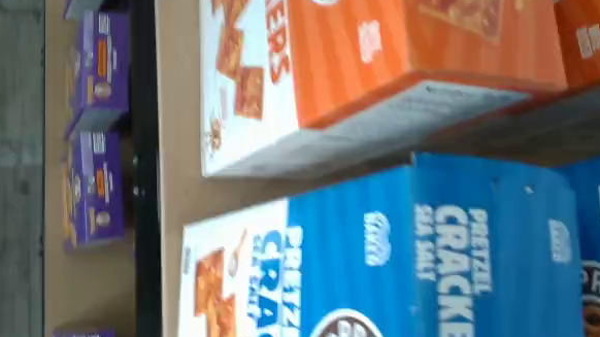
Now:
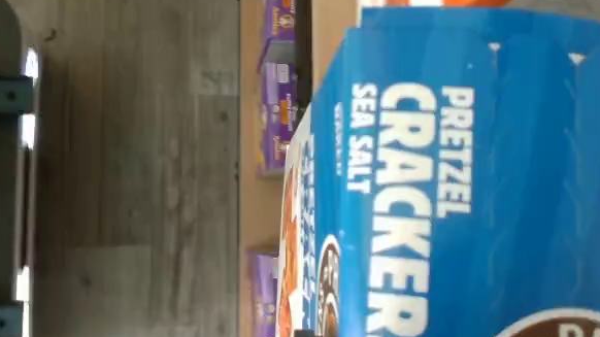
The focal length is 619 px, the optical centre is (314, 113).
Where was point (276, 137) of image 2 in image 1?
[91, 209]
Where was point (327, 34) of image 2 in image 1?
[175, 122]
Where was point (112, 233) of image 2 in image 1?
out of view
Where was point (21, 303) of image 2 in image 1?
out of view
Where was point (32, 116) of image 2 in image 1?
out of view
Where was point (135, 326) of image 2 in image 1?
out of view
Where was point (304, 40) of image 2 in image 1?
[148, 126]
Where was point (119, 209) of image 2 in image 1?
out of view
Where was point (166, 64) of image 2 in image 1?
out of view
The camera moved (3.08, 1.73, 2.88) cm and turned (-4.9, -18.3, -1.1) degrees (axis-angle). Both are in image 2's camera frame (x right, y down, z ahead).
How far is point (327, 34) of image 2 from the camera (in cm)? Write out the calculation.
In image 1: (175, 122)
Lens distortion: small
Corrected for the turn = (175, 122) rotated by (4.9, 18.3, 1.1) degrees = (376, 68)
Shift in x = 376 - 327 = 49 px
Pixels from centre = 376 - 314 = 62 px
Depth = (focal length · move right - pixels from centre · move ahead) / shift = (619 · 3.08 - 62 · 2.88) / 49 = (1906.52 - 178.56) / 49 = 1727.96 / 49 = 35.3 cm
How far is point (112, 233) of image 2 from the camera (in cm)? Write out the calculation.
In image 1: out of view, so can't triangulate
Depth by eye ≈ 98.2 cm
